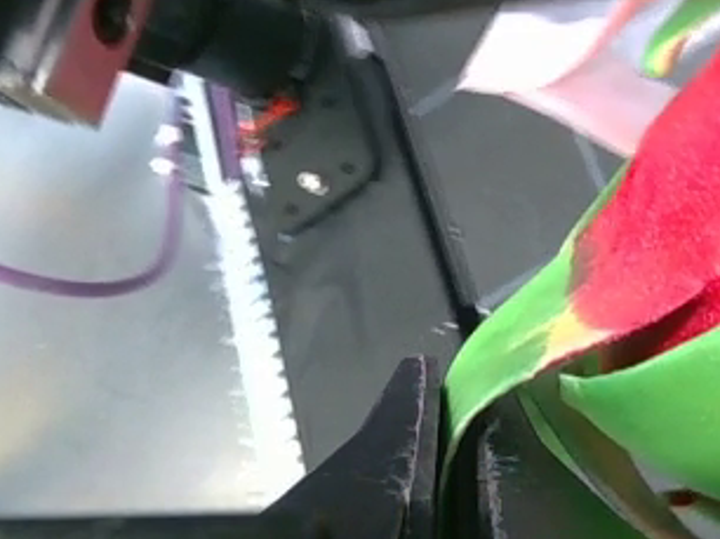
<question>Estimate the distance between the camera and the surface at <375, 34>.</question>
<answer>466 mm</answer>
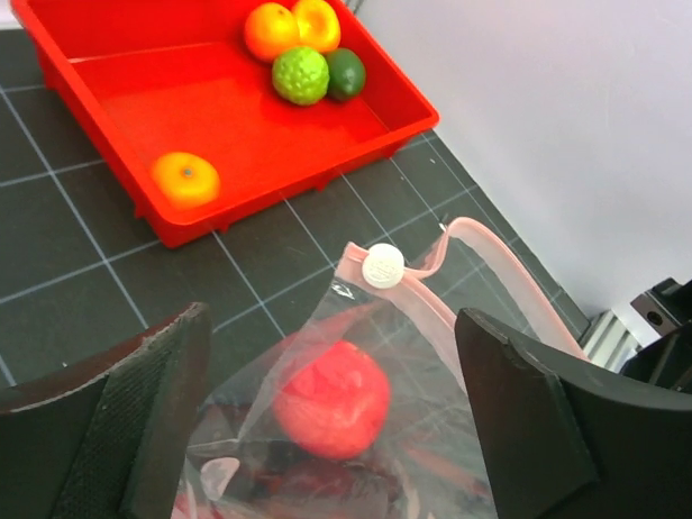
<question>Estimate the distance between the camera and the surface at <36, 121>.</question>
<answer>443 mm</answer>
